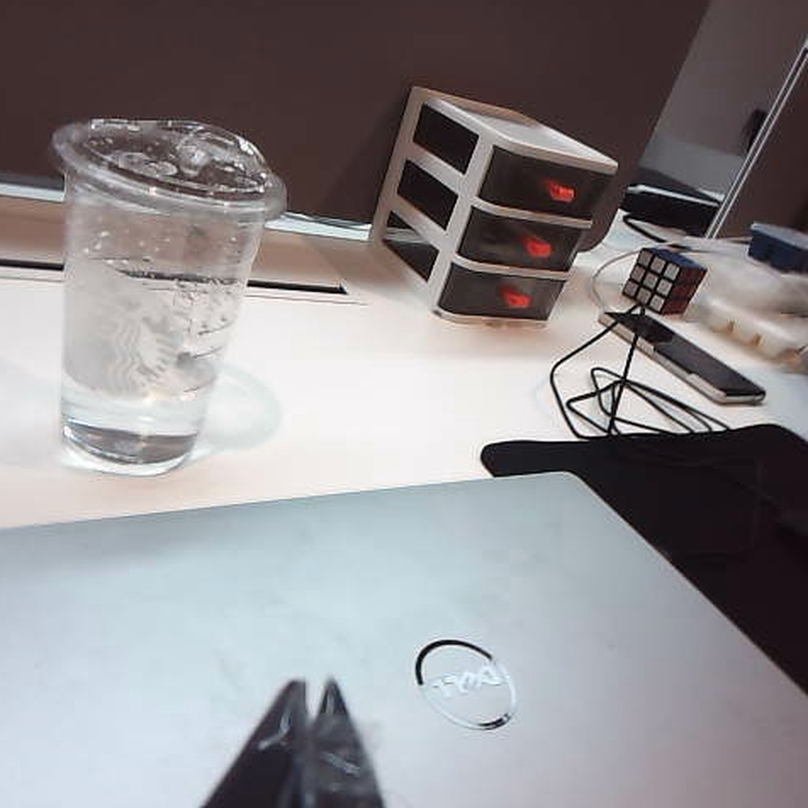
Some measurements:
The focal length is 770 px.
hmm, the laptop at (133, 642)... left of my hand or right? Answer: Left!
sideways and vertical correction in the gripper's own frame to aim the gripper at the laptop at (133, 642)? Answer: Left by 7.8 cm / down by 11.8 cm
